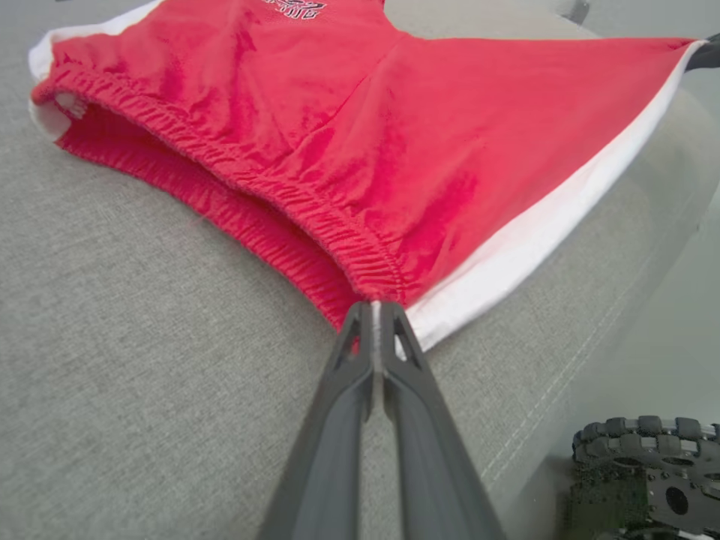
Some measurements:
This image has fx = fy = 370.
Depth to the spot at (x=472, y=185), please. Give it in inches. 7.2 in from the camera.
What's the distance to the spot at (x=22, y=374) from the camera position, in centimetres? The camera is 12.4 cm from the spot at (x=22, y=374).
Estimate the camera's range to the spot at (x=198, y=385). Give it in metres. 0.134 m, roughly.
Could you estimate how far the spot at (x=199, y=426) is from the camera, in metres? About 0.126 m from the camera.
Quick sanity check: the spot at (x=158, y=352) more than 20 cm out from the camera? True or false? False.
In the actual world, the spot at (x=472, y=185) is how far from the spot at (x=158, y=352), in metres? They're about 0.155 m apart.
